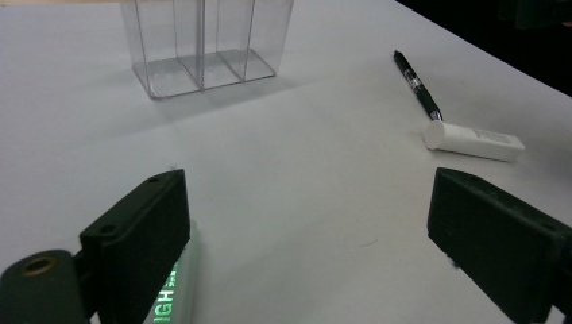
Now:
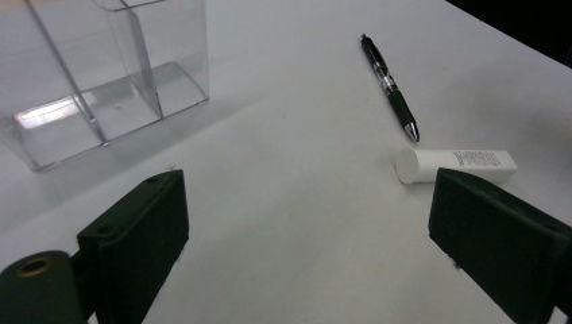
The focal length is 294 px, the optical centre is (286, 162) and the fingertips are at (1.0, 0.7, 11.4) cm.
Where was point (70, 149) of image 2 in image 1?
[178, 89]
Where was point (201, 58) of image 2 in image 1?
[277, 48]
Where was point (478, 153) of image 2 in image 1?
[492, 133]
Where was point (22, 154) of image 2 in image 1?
[146, 87]
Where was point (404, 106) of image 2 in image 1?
[430, 99]
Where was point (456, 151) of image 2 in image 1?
[475, 129]
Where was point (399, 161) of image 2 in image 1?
[427, 134]
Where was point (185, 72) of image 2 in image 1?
[259, 57]
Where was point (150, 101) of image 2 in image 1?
[235, 70]
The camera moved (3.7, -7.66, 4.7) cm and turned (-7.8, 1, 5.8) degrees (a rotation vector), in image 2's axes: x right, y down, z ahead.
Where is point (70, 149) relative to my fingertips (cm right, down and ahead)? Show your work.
Match in image 1: (178, 89)
Lens distortion: small
With the camera's turn undone = (178, 89) rotated by (7.8, -1, -5.8) degrees = (158, 57)
Parallax in y = 57 - 149 = -92 px
Pixels from centre = 57 - 162 = -105 px
Depth = (focal length * move down - pixels from centre * move ahead) / parallax = (294 * (-7.66) - (-105) * 4.7) / (-92) = (-2252.04 - (-493.5)) / (-92) = -1758.54 / (-92) = 19.1 cm
Right of the camera ≈ -14.2 cm
Down from the camera ≈ -0.9 cm
Offset = (right, down, depth) - fingertips = (-14.2, -0.9, 19.1) - (1.0, 0.7, 11.4) = (-15.2, -1.6, 7.7) cm
Between the fingers? no
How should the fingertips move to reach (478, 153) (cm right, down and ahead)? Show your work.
Match in image 1: (492, 133)
Lens distortion: small
With the camera's turn undone = (492, 133) rotated by (7.8, -1, -5.8) degrees = (484, 71)
Parallax in y = 71 - 153 = -82 px
Pixels from centre = 71 - 162 = -91 px
Depth = (focal length * move down - pixels from centre * move ahead) / parallax = (294 * (-7.66) - (-91) * 4.7) / (-82) = (-2252.04 - (-427.7)) / (-82) = -1824.34 / (-82) = 22.2 cm
Right of the camera ≈ 14.7 cm
Down from the camera ≈ -0.7 cm
Offset = (right, down, depth) - fingertips = (14.7, -0.7, 22.2) - (1.0, 0.7, 11.4) = (13.7, -1.4, 10.8) cm
Between the fingers? no
